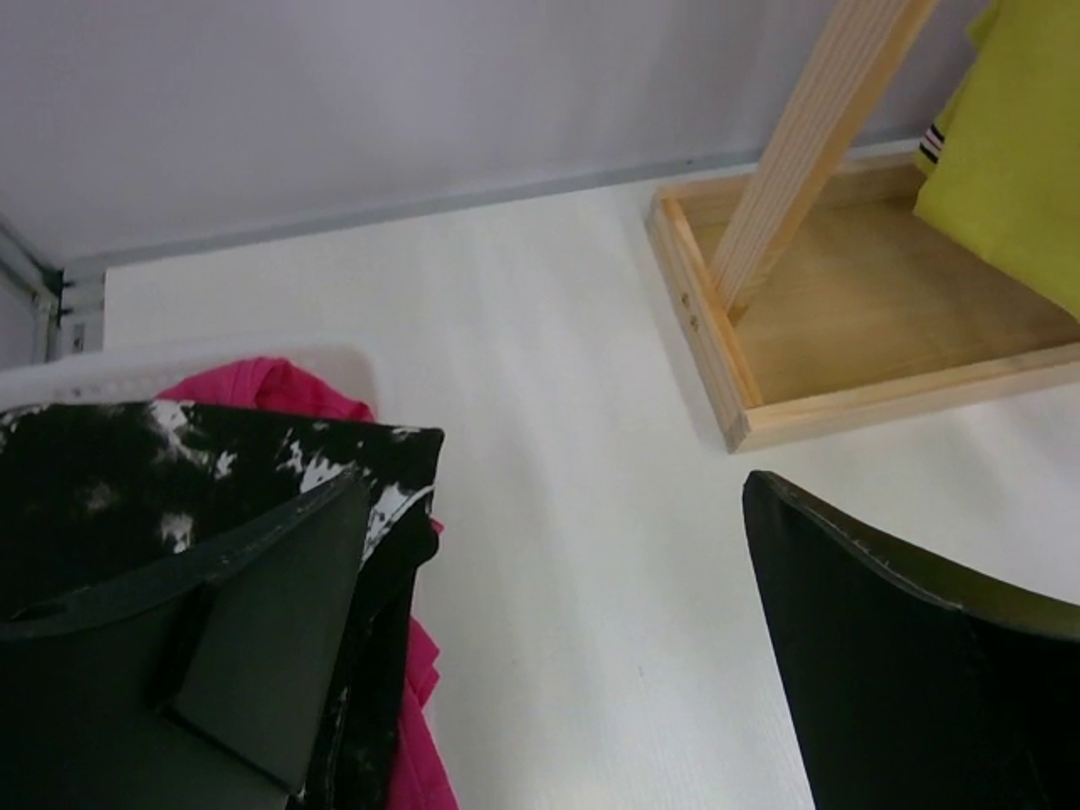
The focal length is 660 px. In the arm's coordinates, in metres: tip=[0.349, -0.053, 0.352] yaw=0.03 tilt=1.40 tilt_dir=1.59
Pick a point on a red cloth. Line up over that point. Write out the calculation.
Red cloth: pixel (264, 383)
Where the gripper would land: (540, 688)
Gap right in the picture ≈ -0.170 m
Gap up in the picture ≈ 0.153 m
Picture right, in the arm's axes = (cos(yaw), sin(yaw)) = (cos(0.03), sin(0.03)) = (1.000, 0.030)
Picture up, in the arm's axes = (-sin(yaw), cos(yaw)) = (-0.030, 1.000)
Move = gap right × picture right + gap up × picture up = -0.170 × (1.000, 0.030) + 0.153 × (-0.030, 1.000) = (-0.175, 0.148) m
Target = tip + move = (0.349, -0.053) + (-0.175, 0.148) = (0.174, 0.095) m
Length of the move = √((-0.175)² + 0.148²) = 0.229 m
Already lined up (within 0.02 m)? 0.229 ≥ 0.02, so no
